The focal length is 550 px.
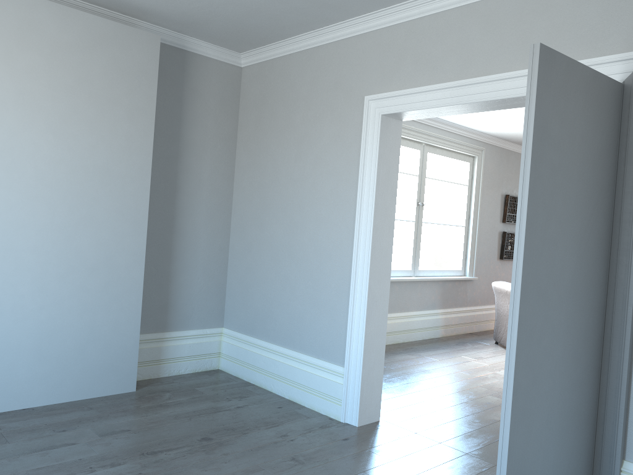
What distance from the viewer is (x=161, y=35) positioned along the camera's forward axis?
4256 mm

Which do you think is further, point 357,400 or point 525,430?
point 357,400

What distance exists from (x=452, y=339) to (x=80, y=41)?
537 cm

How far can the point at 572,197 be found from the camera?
2.31 m

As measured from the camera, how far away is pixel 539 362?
222 centimetres

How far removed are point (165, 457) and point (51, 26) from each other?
8.94 ft

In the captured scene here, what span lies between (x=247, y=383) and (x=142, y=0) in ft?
9.66

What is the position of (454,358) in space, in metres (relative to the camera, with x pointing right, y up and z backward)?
(1.49, -1.34, -5.91)

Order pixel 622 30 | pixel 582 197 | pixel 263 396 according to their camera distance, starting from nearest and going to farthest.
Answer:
pixel 582 197
pixel 622 30
pixel 263 396

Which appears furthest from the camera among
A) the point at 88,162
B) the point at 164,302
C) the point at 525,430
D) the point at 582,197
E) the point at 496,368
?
the point at 496,368

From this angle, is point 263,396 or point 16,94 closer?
point 16,94

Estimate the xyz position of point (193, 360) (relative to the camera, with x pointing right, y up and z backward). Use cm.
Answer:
(-104, -106, -462)

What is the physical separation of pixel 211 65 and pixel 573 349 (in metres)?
3.55

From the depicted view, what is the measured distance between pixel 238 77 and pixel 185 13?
3.18ft

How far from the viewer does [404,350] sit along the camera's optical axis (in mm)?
6095

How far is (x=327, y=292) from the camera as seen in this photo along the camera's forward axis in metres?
3.91

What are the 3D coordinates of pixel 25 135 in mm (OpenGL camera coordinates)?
(-1819, 616, -3422)

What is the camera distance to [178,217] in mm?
4483

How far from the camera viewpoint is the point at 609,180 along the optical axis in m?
2.51

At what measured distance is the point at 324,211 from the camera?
13.0ft

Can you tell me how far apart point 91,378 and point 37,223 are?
1.13 m

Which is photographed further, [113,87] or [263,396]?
[263,396]

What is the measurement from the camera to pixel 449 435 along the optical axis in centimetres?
361
